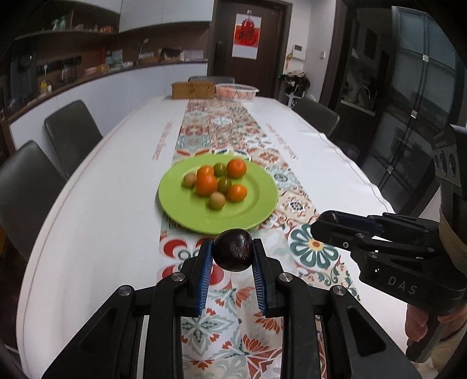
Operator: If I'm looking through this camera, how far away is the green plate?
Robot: 0.294 m
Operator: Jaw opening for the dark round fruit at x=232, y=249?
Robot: 0.026 m
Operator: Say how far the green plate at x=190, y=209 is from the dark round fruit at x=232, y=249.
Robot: 0.201 m
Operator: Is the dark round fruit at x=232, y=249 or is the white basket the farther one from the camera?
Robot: the white basket
